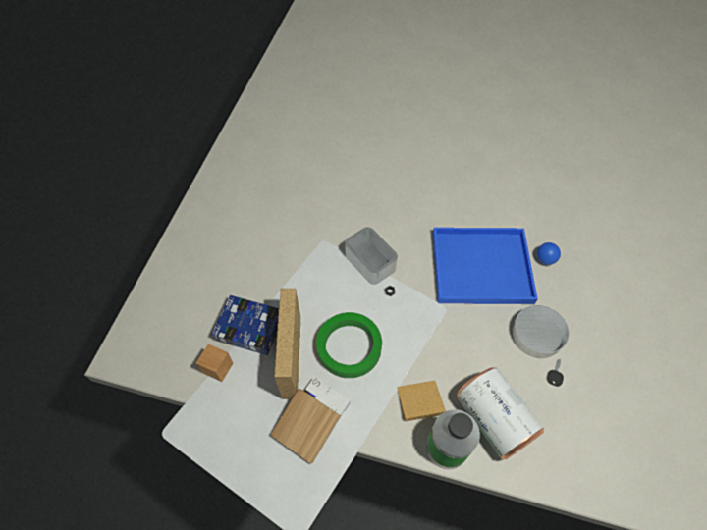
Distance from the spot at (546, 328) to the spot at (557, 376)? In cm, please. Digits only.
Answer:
8.2
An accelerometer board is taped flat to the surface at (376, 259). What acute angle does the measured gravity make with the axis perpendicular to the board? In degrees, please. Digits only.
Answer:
0
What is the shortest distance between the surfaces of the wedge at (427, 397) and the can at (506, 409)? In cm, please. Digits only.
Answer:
2.2
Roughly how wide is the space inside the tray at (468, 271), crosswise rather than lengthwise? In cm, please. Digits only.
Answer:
13.6
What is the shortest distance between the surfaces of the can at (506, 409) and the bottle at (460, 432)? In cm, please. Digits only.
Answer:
1.6
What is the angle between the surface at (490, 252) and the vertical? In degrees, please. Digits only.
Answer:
90
